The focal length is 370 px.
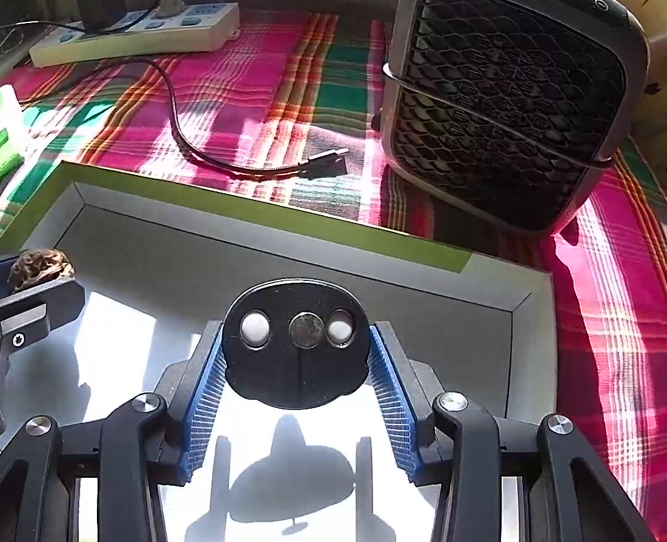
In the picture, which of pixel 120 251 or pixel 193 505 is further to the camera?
pixel 120 251

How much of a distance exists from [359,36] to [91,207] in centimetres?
29.0

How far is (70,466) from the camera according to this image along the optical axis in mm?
58

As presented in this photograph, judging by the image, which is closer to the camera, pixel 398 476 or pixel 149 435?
pixel 149 435

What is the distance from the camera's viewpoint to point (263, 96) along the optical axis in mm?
242

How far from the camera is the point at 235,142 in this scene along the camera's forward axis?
0.696 ft

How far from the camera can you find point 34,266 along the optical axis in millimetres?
112

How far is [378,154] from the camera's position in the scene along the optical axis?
0.694 feet

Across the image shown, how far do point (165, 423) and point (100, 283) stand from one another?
114 mm

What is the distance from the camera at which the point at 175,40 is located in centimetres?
26.8

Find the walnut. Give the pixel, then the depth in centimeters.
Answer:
(40, 269), 11.3 centimeters

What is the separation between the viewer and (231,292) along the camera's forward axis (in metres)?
0.16

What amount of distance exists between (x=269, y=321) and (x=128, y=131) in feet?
0.64

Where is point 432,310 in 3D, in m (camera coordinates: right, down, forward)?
(0.044, 0.018, 0.160)

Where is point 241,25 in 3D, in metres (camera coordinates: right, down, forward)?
(-0.091, -0.255, 0.318)

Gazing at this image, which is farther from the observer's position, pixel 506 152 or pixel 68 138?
pixel 68 138

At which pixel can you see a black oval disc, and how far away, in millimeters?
(297, 356), 108 millimeters

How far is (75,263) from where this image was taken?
0.518 feet

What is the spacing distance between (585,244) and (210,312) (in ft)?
0.70
